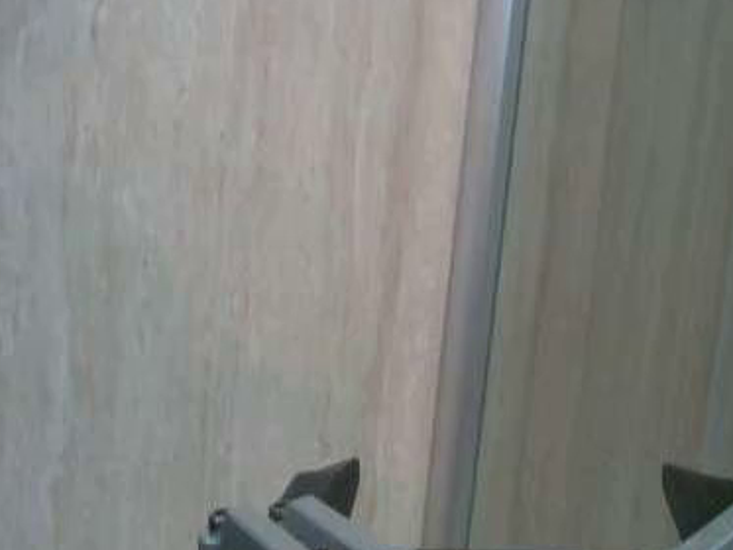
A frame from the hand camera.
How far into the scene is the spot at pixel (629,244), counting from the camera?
About 0.535 meters
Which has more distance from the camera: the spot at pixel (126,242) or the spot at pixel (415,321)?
The spot at pixel (415,321)
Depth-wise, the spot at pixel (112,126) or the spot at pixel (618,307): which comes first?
The spot at pixel (112,126)
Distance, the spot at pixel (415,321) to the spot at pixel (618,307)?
About 0.195 meters
